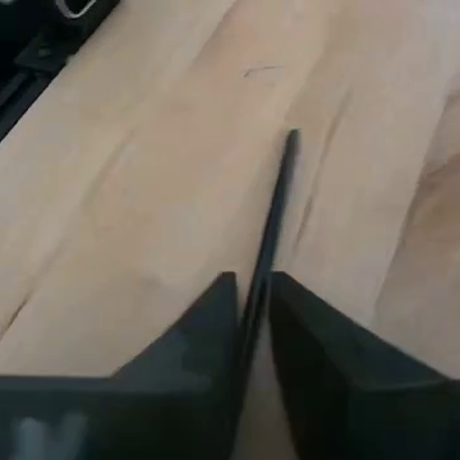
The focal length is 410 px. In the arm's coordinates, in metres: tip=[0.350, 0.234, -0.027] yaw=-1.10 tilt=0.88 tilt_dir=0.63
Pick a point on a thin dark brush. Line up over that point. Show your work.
Thin dark brush: pixel (275, 203)
Spot straight below the gripper: (258, 303)
Error right in the picture: about 0.007 m
Error up in the picture: about 0.016 m
Picture right, in the arm's axes = (cos(yaw), sin(yaw)) = (cos(-1.10), sin(-1.10)) = (0.454, -0.891)
Picture up, in the arm's axes = (-sin(yaw), cos(yaw)) = (0.891, 0.454)
Move = error right * picture right + error up * picture up = 0.007 * (0.454, -0.891) + 0.016 * (0.891, 0.454) = (0.017, 0.001) m
Goal = tip + move = (0.350, 0.234) + (0.017, 0.001) = (0.367, 0.235) m
Length of the move = sqrt(0.017^2 + 0.001^2) = 0.017 m
Lined up already (within 0.02 m)? 0.017 < 0.02, so yes
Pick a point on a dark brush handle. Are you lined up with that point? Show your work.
Dark brush handle: pixel (260, 271)
Spot straight below the gripper: (258, 303)
Error right in the picture: about 0.002 m
Error up in the picture: about 0.000 m
Picture right, in the arm's axes = (cos(yaw), sin(yaw)) = (cos(-1.10), sin(-1.10)) = (0.454, -0.891)
Picture up, in the arm's axes = (-sin(yaw), cos(yaw)) = (0.891, 0.454)
Move = error right * picture right + error up * picture up = 0.002 * (0.454, -0.891) + 0.000 * (0.891, 0.454) = (0.001, -0.002) m
Goal = tip + move = (0.350, 0.234) + (0.001, -0.002) = (0.351, 0.232) m
Length of the move = sqrt(0.001^2 + (-0.002)^2) = 0.002 m
Lined up (within 0.02 m)? 0.002 < 0.02, so yes
